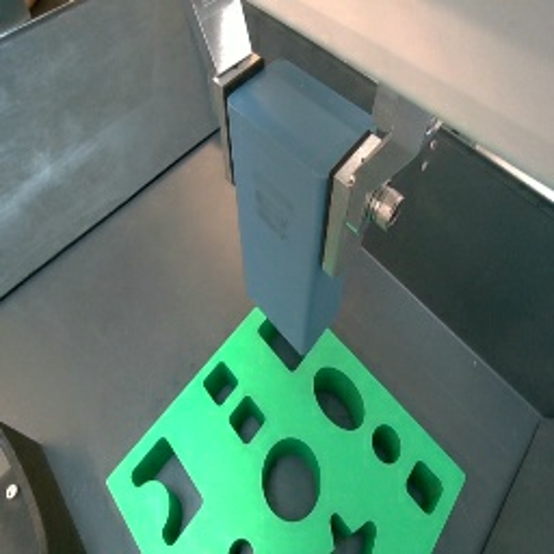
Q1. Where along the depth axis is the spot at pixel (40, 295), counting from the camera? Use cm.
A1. Roughly 44 cm from the viewpoint.

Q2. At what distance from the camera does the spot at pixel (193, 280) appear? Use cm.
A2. I'd estimate 45 cm.

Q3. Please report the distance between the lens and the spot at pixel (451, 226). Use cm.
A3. Somewhere near 35 cm.

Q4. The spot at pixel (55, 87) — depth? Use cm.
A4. About 46 cm from the camera.

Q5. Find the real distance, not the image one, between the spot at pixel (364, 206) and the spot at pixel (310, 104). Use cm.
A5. Close to 4 cm.

